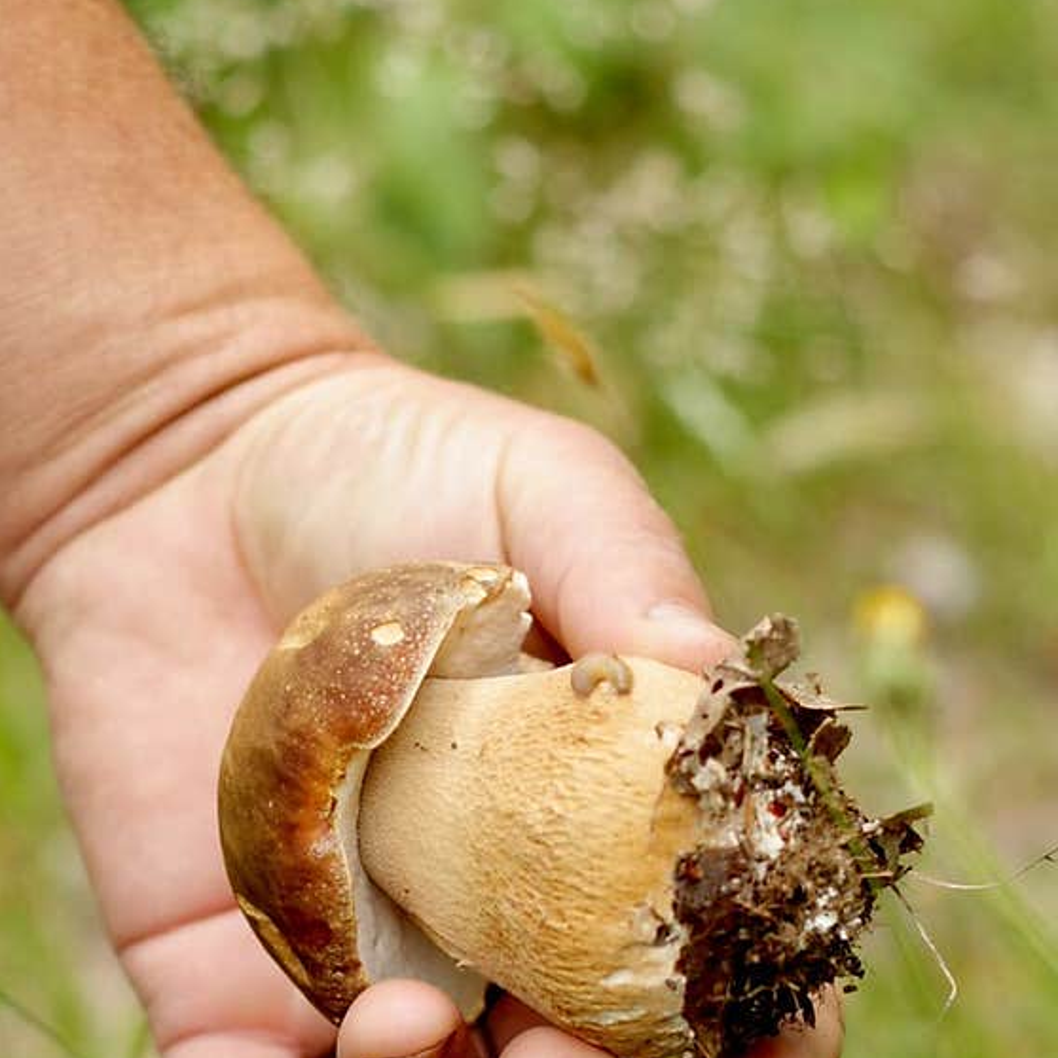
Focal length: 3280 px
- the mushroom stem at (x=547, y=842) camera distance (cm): 50
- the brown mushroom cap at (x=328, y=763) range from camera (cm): 51
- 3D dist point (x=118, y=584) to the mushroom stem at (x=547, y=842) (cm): 14
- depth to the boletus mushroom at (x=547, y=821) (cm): 51
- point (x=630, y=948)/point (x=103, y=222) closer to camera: point (x=630, y=948)
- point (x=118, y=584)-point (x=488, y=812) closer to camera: point (x=488, y=812)
